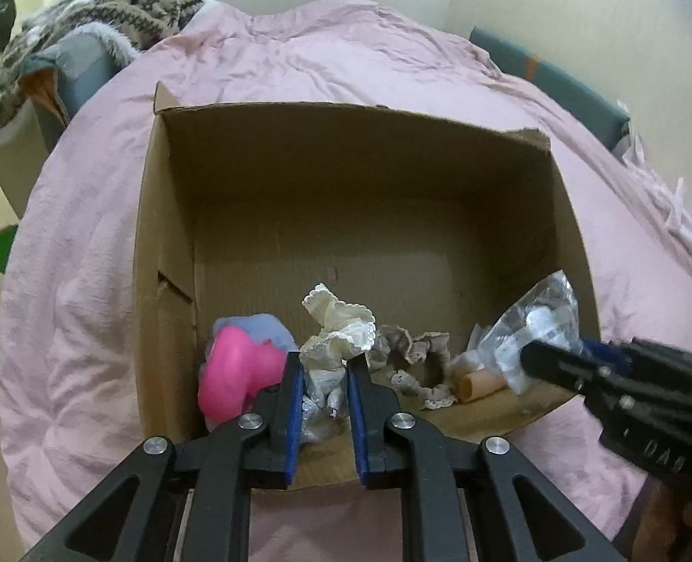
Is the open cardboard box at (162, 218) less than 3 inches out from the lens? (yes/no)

No.

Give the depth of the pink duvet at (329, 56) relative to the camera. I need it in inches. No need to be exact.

Approximately 31 inches.

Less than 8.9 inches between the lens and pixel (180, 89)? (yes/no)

No.

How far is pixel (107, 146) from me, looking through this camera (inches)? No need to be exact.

Approximately 11 inches.

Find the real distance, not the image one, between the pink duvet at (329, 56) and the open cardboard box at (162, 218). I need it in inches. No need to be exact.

Approximately 36 inches.

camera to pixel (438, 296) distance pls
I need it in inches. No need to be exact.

Approximately 10 inches.

